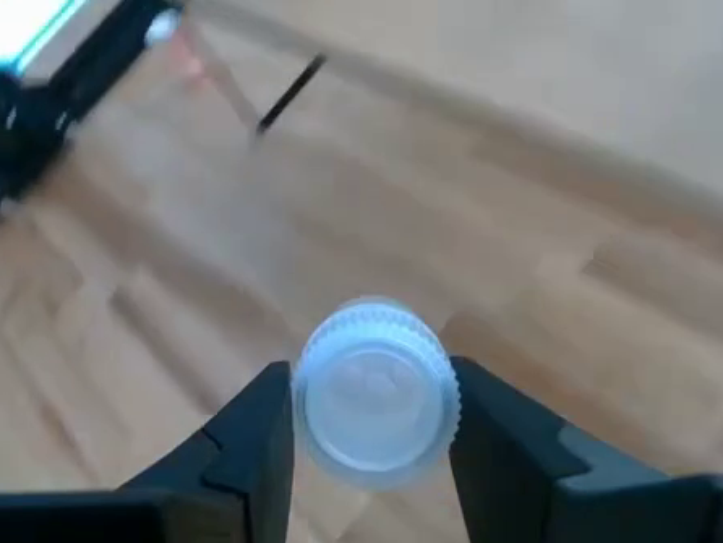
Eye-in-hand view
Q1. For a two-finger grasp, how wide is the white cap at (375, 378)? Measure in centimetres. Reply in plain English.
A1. A grasp on the white cap at (375, 378) requires a jaw opening of about 3.0 centimetres.

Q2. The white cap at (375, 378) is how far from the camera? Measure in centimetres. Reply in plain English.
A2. From the viewpoint of this photo, the white cap at (375, 378) is 9.3 centimetres away.

